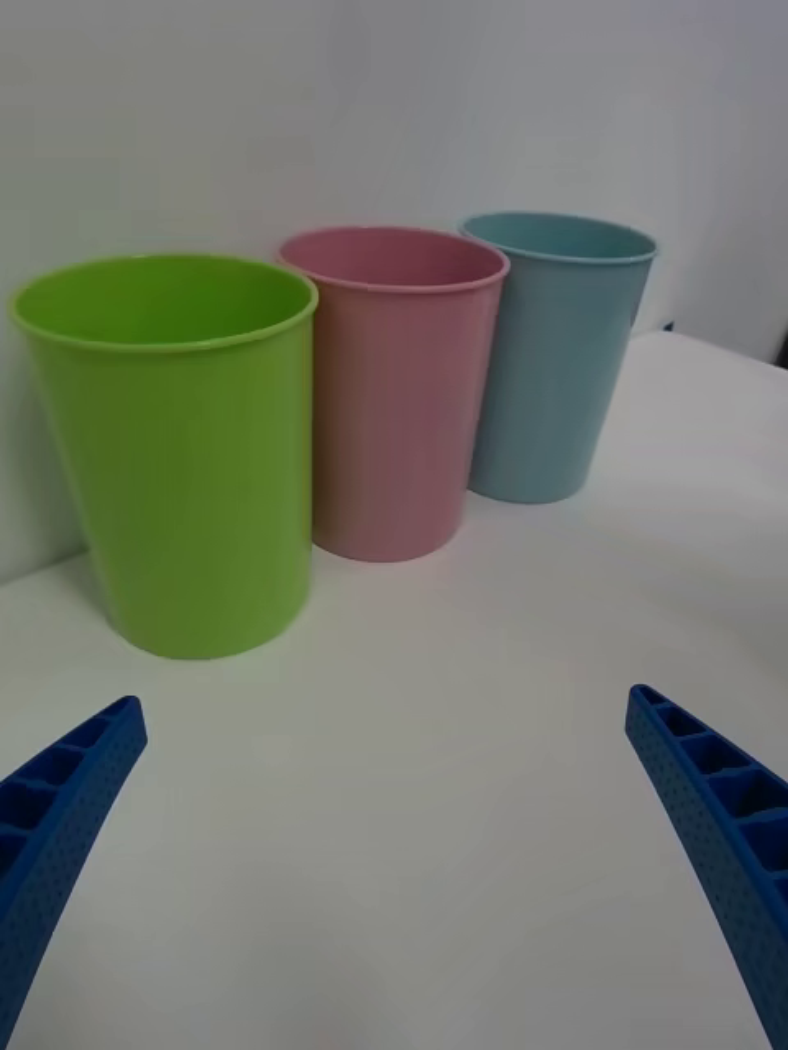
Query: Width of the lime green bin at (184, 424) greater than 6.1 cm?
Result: yes
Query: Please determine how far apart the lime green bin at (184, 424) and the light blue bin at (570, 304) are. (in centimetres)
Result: approx. 31.3 cm
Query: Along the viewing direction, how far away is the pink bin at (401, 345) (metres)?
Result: approx. 0.412 m
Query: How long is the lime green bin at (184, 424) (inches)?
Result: approx. 10.4 in
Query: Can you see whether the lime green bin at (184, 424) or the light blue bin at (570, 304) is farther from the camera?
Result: the light blue bin
